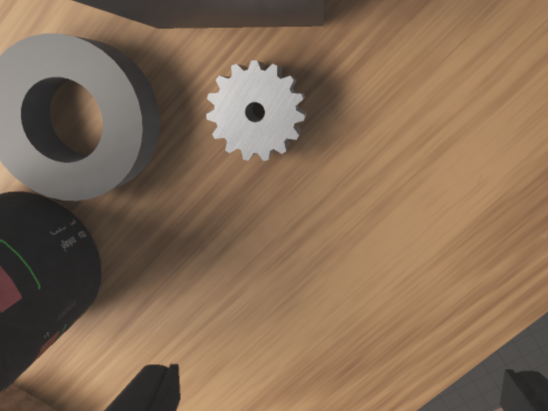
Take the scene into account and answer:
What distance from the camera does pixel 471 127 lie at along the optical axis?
0.18 m

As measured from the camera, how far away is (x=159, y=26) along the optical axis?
17.1 cm

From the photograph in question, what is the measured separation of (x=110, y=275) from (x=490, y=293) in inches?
6.64

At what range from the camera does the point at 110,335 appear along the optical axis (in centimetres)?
21.9

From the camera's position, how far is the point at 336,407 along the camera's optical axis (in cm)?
21.6

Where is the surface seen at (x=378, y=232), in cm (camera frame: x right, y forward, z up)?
(4.4, 19.2, -1.2)

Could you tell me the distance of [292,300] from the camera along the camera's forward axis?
204mm

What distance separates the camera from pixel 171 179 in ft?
0.64

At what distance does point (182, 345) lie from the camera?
21.6 centimetres

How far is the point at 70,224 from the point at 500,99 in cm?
18.0

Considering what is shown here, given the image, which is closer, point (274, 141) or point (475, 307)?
point (274, 141)

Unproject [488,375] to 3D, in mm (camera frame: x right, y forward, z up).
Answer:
(98, 205, -77)

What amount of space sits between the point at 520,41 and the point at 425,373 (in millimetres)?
146

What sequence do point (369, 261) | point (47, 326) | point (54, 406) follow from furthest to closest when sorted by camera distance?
1. point (54, 406)
2. point (369, 261)
3. point (47, 326)

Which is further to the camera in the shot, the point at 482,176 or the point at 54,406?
the point at 54,406

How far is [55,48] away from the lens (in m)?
0.17

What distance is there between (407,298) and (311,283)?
0.04 m
